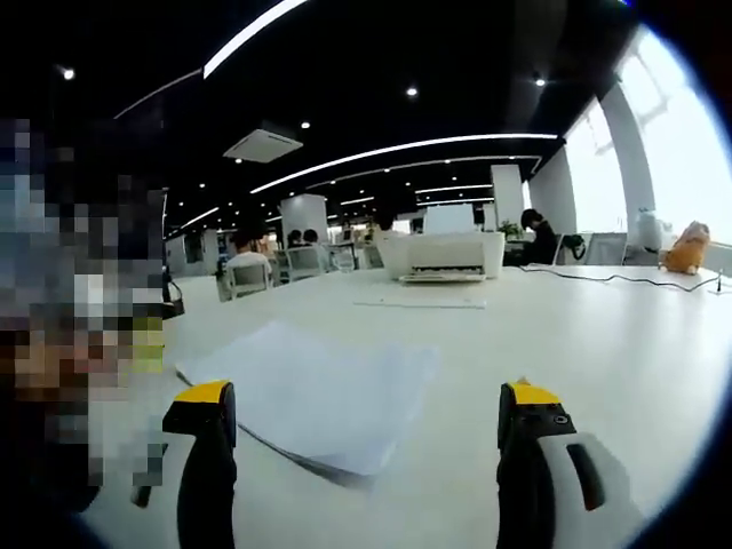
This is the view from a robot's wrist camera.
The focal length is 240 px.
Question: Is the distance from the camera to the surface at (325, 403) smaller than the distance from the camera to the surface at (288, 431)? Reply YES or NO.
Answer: NO.

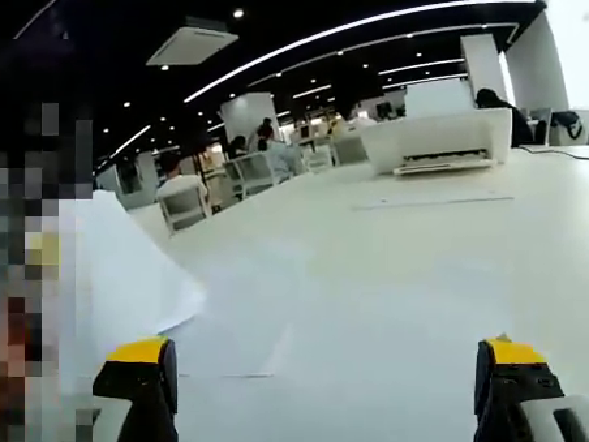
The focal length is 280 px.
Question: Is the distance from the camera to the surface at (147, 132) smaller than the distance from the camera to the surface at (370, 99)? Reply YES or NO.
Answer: NO.

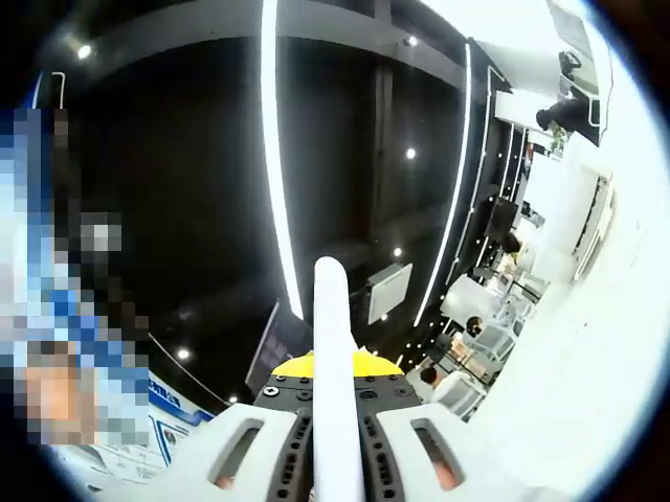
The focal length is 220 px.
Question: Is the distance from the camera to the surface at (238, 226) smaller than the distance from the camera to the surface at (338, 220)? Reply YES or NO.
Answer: YES.

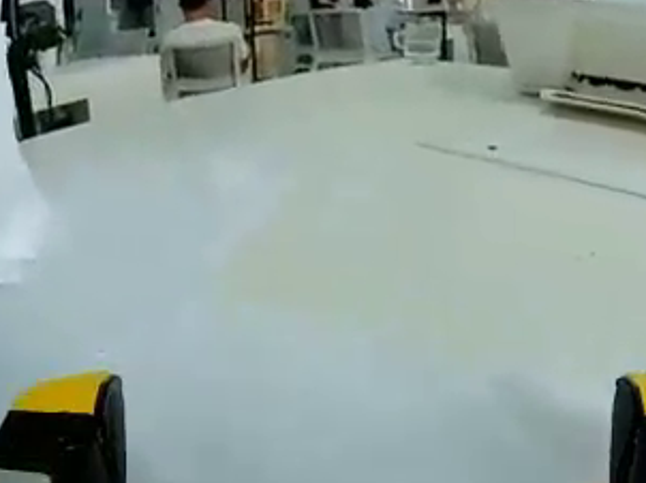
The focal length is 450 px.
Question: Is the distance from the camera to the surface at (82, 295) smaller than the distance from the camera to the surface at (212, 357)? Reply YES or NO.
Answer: NO.

